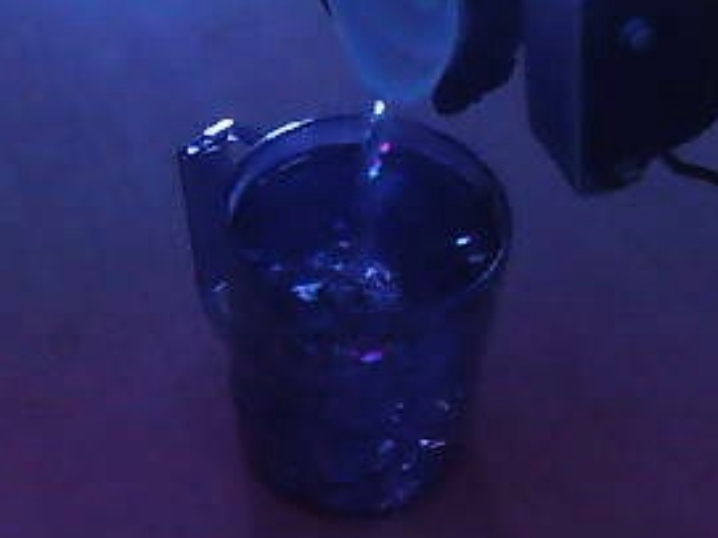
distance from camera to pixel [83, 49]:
0.502 m
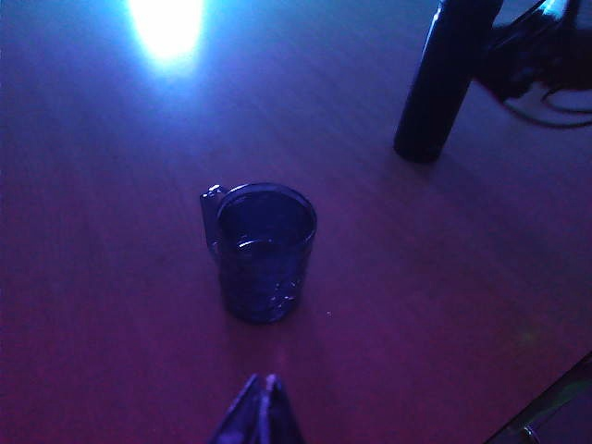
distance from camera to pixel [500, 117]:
0.655 m
